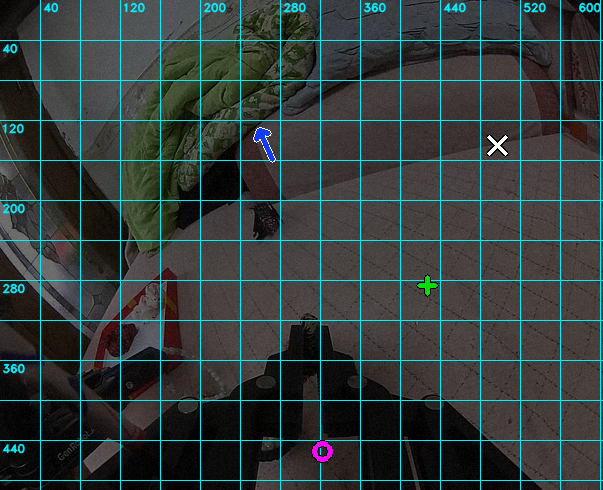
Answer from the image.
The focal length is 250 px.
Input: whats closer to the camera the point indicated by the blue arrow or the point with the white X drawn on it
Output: the point with the white X drawn on it
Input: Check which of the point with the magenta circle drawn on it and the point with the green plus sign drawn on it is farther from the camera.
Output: the point with the green plus sign drawn on it
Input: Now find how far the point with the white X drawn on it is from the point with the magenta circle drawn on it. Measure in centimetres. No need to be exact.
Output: about 55 cm
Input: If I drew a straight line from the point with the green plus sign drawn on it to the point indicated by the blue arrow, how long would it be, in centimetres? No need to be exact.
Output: about 47 cm
